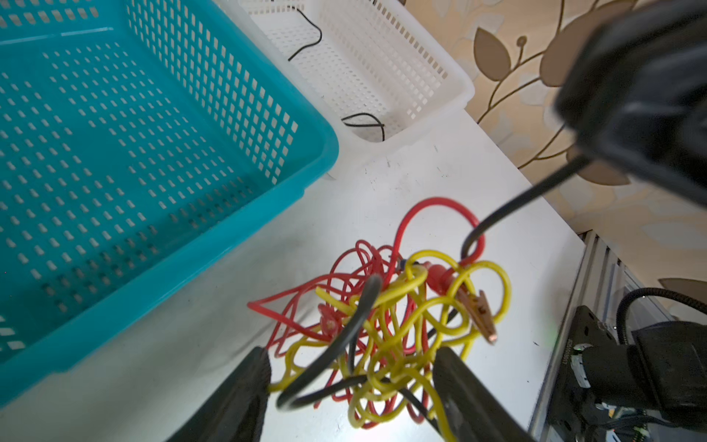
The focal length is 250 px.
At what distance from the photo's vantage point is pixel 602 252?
0.496 metres

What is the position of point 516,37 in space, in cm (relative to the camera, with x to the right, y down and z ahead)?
(31.8, -33.4, 47.9)

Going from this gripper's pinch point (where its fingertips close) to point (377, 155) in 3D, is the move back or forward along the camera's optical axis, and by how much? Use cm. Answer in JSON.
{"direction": "forward", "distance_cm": 12.9}

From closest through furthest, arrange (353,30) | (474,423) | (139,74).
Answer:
(474,423) → (139,74) → (353,30)

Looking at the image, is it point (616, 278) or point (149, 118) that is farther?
point (616, 278)

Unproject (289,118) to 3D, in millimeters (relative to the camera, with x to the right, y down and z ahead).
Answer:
(-56, -85, 218)

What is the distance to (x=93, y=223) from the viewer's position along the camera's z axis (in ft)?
0.677

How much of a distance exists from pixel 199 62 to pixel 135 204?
14.6 centimetres

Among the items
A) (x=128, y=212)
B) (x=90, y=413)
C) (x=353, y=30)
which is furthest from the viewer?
(x=353, y=30)

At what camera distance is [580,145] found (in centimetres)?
4.7

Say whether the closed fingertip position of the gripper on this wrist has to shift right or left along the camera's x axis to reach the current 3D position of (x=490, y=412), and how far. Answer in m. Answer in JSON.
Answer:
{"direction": "right", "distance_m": 0.036}

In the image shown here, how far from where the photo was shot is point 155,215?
22.6cm

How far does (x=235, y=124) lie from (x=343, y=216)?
15.0 centimetres

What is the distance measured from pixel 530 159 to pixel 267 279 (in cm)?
59.6

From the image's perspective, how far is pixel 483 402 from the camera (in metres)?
0.066

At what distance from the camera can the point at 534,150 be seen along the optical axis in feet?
1.756

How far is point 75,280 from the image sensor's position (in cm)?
18.8

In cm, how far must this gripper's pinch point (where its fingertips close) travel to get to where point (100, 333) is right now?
11.0

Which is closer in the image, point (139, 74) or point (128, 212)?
point (128, 212)

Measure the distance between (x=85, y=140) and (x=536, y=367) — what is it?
55.3 cm

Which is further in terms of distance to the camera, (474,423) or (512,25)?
(512,25)

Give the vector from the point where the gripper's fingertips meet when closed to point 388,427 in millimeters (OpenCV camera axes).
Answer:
(33, 127, 132)

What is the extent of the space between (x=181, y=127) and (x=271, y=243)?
0.159 meters

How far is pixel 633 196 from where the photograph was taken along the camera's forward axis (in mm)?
459

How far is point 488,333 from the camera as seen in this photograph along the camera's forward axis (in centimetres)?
9.6

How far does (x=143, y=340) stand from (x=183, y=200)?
0.116m

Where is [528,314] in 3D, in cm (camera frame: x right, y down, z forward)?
(24.9, 12.5, 35.0)
